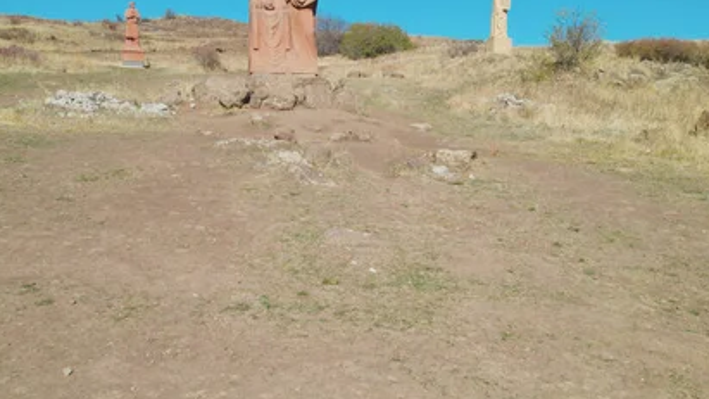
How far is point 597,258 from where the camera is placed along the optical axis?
17.8ft

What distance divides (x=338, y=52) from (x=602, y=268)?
38.4 metres

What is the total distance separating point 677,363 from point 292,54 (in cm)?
1041

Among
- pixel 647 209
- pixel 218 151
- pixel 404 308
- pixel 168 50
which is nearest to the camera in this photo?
pixel 404 308

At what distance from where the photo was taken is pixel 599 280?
491cm

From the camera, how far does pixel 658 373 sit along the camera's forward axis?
3439 millimetres

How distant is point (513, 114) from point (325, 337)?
11579mm

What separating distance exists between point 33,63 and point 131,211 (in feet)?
58.4

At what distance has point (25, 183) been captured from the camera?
6475 millimetres

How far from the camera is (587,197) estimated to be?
7.39m

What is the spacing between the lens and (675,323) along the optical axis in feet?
13.7

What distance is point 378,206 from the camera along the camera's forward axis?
6.47 meters

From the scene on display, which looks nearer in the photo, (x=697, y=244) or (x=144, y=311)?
(x=144, y=311)

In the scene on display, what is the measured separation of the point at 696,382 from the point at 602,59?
68.1 feet

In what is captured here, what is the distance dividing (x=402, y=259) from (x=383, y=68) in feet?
74.7

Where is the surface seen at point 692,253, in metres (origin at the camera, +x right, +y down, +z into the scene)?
(2.92, 0.46, 5.65)

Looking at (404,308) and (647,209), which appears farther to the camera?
(647,209)

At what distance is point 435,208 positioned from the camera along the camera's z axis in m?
6.62

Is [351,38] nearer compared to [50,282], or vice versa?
[50,282]

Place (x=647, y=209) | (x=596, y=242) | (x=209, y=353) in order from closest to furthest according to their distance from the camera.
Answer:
1. (x=209, y=353)
2. (x=596, y=242)
3. (x=647, y=209)

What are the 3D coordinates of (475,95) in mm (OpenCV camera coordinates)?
(3143, -2707, 16776)

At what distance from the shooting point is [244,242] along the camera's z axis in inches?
205

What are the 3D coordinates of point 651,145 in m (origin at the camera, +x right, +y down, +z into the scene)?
(4.88, -0.89, 10.71)
